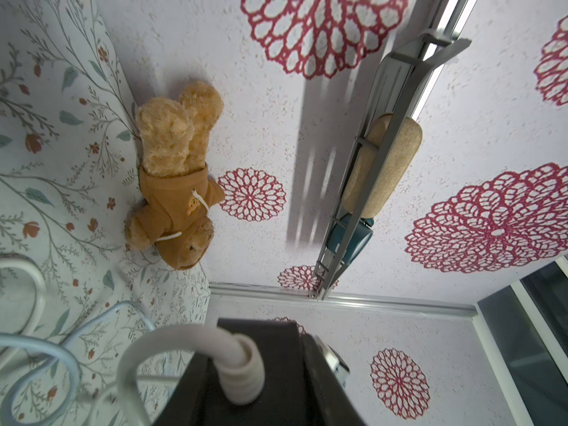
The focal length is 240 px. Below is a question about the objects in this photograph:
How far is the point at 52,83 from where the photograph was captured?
0.205 m

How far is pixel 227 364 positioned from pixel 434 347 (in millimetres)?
1026

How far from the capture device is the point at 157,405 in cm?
43.9

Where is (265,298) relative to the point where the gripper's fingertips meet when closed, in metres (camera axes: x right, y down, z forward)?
(-0.067, 0.248, 0.789)

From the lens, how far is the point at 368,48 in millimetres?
333

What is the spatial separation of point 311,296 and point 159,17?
33.07 inches

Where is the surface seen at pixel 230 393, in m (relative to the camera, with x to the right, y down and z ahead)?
(-0.015, 0.047, 0.066)

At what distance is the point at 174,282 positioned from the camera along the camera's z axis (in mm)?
489

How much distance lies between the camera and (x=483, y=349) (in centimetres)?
87.6

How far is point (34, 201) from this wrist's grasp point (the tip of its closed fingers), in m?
0.244

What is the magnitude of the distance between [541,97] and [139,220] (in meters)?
0.604

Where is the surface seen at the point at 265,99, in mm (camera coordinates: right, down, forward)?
(-33, -173, 387)

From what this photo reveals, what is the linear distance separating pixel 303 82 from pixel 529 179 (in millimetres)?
458

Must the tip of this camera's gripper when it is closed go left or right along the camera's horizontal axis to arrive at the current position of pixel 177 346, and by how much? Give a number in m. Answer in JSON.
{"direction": "left", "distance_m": 0.021}

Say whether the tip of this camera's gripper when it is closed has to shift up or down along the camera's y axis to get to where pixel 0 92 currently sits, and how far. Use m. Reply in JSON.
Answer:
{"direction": "up", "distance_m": 0.138}

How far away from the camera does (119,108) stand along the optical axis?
301 mm

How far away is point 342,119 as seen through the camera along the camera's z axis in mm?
411

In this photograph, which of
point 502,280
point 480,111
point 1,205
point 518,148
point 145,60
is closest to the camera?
point 1,205

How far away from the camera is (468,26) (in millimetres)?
313

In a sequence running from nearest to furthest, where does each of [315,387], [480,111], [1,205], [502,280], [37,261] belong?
[315,387], [1,205], [37,261], [480,111], [502,280]

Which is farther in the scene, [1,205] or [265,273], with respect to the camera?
[265,273]

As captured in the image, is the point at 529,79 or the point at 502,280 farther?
the point at 502,280

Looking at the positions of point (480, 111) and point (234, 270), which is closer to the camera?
point (480, 111)

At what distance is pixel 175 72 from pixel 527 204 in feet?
2.323

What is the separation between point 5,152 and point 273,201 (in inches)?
17.37

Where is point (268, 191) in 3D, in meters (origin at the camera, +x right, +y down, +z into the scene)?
(-0.039, -0.046, 0.543)

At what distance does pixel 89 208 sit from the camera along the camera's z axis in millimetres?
256
